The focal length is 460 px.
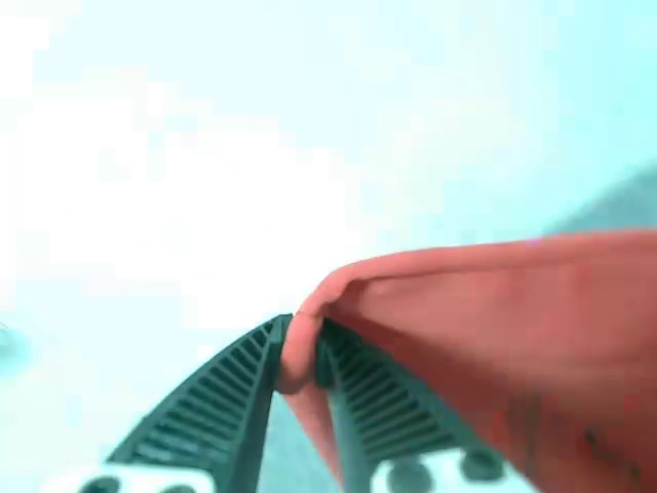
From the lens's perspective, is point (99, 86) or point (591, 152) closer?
point (99, 86)

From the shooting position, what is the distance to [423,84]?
0.48 m

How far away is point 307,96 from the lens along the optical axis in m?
0.49

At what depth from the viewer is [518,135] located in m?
0.51

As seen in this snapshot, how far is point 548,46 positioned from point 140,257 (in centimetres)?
48.1

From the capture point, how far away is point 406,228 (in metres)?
0.54

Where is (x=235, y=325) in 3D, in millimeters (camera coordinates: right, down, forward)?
(-111, 94, 562)

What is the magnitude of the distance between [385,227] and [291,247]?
0.11m

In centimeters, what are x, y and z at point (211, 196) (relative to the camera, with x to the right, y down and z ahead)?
(-12.2, -5.4, 49.3)

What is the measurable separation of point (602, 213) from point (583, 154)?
70mm

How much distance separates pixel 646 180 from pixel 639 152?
0.04 meters

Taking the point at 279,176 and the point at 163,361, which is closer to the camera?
the point at 279,176

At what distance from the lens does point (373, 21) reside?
479mm

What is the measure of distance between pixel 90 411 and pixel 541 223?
1.969 feet

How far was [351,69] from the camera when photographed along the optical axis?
1.587 feet

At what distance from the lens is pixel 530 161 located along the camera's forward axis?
530 millimetres

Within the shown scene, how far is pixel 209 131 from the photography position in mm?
481

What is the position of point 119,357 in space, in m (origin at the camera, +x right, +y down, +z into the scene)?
(-0.251, 0.134, 0.563)

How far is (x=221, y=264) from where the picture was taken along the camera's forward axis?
52.4 centimetres

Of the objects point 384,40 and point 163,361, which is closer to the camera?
point 384,40

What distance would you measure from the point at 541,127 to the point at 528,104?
3.3 cm
